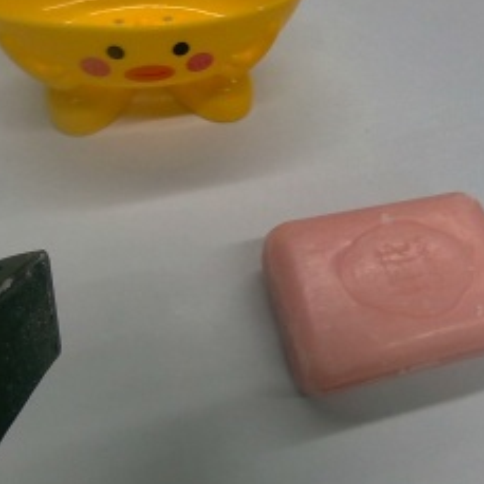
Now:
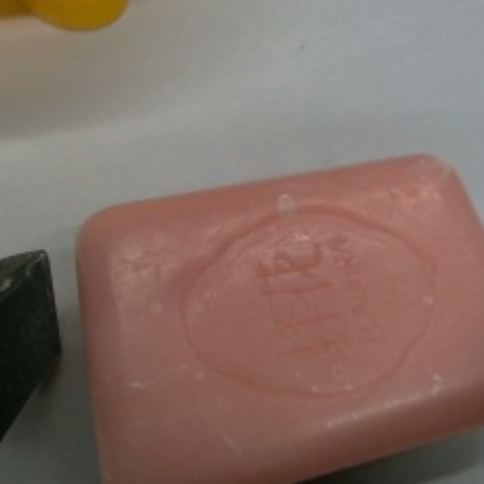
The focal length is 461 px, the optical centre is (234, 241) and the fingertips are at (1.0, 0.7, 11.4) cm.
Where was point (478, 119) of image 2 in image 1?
out of view
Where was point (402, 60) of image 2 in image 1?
[433, 137]
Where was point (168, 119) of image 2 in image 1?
[288, 176]
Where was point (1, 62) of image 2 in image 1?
[178, 143]
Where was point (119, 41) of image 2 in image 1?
[249, 128]
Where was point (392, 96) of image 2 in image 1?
[429, 160]
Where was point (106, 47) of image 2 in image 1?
[242, 133]
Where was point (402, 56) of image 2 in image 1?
[433, 134]
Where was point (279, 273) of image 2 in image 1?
[387, 254]
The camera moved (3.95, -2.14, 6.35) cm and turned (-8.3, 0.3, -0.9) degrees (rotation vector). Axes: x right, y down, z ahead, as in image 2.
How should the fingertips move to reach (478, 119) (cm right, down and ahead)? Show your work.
In image 1: out of view, so can't triangulate
Depth by eye ≈ 13.1 cm
Right of the camera = (x − centre x) × depth / focal length = (478 − 234) × 13.1 / 461 = 6.9 cm
Down from the camera = (y − centre y) × depth / focal length = (119 − 241) × 13.1 / 461 = -3.5 cm
From the fingertips = (right, down, depth) − fingertips = (6.9, -3.5, 13.1) − (1.0, 0.7, 11.4) = (5.9, -4.2, 1.7) cm
Between the fingers? no
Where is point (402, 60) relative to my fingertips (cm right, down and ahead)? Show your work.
In image 1: (433, 137)
Lens distortion: small
Corrected for the turn = (433, 137) rotated by (8.3, -0.3, 0.9) degrees = (441, 68)
Disparity in x = 441 − 402 = 39 px
Pixels from centre = 441 − 234 = 207 px
Depth = (focal length × move right − pixels from centre × move ahead) / disparity = (461 × 3.95 − 207 × 6.35) / 39 = (1820.95 − 1314.45) / 39 = 506.5 / 39 = 13.0 cm
Right of the camera = (x − centre x) × depth / focal length = (402 − 234) × 13.0 / 461 = 4.7 cm
Down from the camera = (y − centre y) × depth / focal length = (60 − 241) × 13.0 / 461 = -5.1 cm
From the fingertips = (right, down, depth) − fingertips = (4.7, -5.1, 13.0) − (1.0, 0.7, 11.4) = (3.7, -5.8, 1.6) cm
Between the fingers? no
